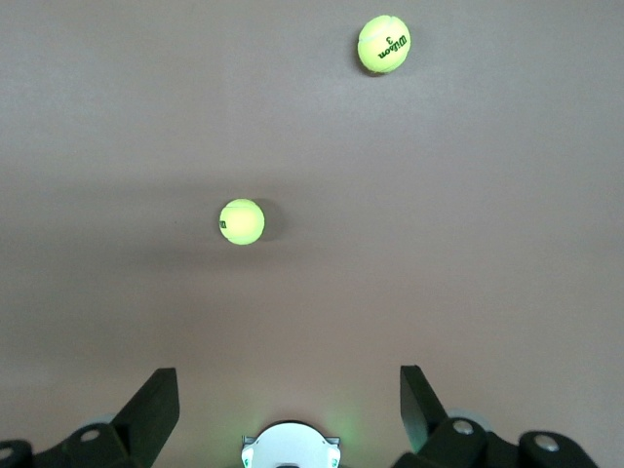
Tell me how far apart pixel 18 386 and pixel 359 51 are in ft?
2.688

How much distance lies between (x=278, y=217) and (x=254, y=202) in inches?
1.74

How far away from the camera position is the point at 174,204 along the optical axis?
0.596m

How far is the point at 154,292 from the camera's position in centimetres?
63.6

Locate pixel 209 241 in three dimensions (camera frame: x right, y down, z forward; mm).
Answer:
(-171, 9, 613)

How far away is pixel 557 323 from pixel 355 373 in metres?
0.364

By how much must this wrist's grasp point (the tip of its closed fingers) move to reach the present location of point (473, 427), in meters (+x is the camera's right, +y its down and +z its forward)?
(0.054, -0.007, -0.062)

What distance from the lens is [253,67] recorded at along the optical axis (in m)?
0.540

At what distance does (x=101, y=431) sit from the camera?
0.105 metres

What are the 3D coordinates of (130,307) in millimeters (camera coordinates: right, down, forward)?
(-316, 124, 644)

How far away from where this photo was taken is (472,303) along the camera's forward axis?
0.643 meters

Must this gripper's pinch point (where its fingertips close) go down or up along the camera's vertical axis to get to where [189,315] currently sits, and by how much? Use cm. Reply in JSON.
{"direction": "down", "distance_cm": 7.8}

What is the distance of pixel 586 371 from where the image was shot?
2.231 feet

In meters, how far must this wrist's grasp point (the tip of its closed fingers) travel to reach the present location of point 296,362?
0.537

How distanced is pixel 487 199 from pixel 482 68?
194 mm

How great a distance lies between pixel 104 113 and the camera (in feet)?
1.827

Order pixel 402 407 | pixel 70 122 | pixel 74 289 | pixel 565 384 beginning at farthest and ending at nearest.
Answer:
1. pixel 565 384
2. pixel 74 289
3. pixel 70 122
4. pixel 402 407

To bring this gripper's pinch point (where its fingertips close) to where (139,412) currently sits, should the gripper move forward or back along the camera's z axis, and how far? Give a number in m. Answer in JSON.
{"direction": "back", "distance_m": 0.047}

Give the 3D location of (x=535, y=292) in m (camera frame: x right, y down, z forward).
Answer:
(0.377, 0.098, 0.638)

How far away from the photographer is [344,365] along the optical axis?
0.675 m

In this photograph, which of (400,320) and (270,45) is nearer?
(270,45)

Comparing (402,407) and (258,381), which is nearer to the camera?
(402,407)

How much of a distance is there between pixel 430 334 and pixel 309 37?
51.6 cm

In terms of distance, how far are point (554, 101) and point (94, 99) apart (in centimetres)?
68.0

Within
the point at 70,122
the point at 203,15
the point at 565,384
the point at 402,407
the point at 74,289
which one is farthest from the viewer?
the point at 565,384

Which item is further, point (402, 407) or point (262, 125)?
point (262, 125)

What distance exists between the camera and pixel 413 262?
24.51 inches
